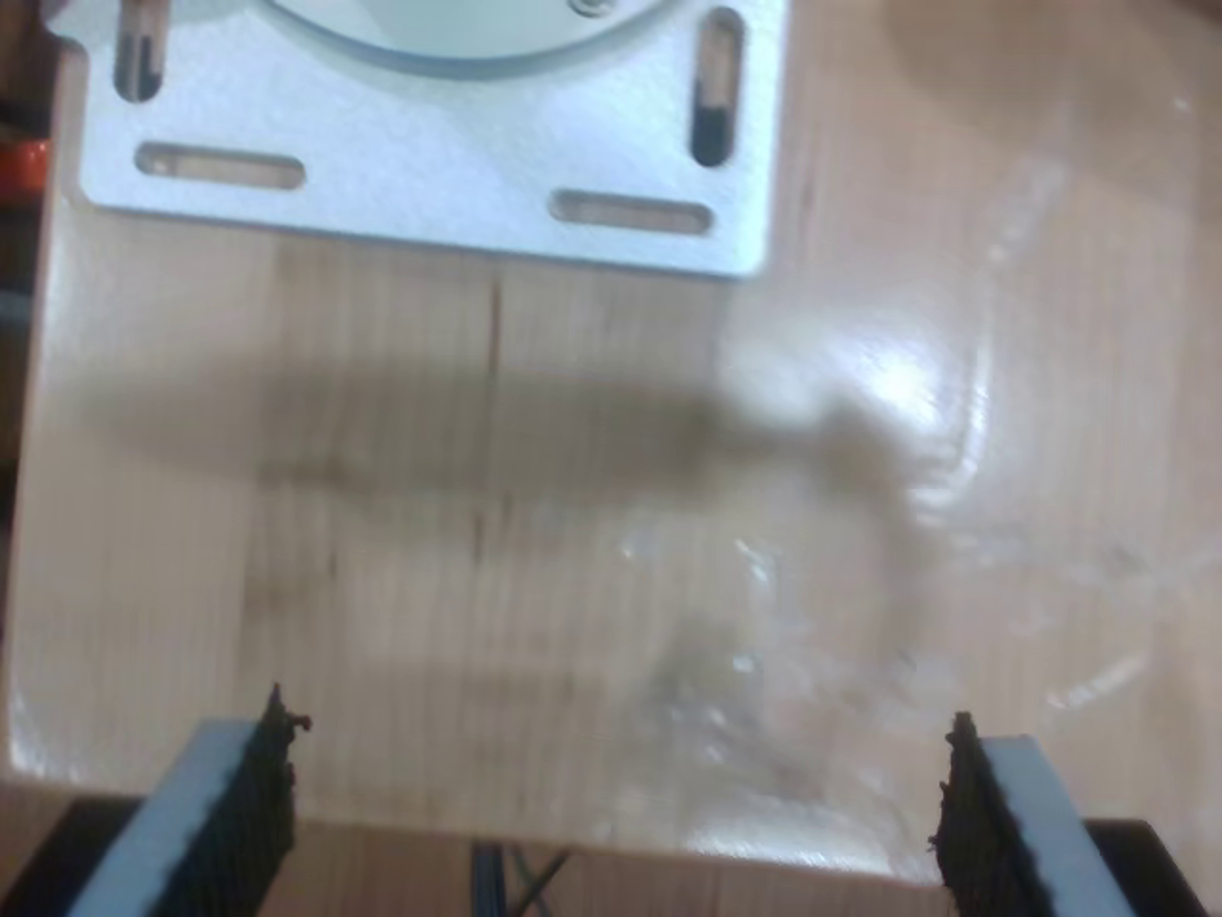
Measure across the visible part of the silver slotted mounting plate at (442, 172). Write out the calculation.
Actual size ≈ 12.7 cm
Opposite edges: (81, 139), (776, 139)
Size in pixels = 776 − 81 = 695 px
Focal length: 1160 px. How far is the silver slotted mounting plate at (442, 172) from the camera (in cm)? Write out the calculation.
Distance = focal length × actual size ÷ size in pixels = 1160 × 12.7 ÷ 695 = 21.2 cm
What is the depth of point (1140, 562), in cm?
22.5
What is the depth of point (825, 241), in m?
0.222
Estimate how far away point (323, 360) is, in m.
0.220
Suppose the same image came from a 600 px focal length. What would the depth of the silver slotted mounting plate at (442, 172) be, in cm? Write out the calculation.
Distance = focal length × actual size ÷ size in pixels = 600 × 12.7 ÷ 695 = 11.0 cm
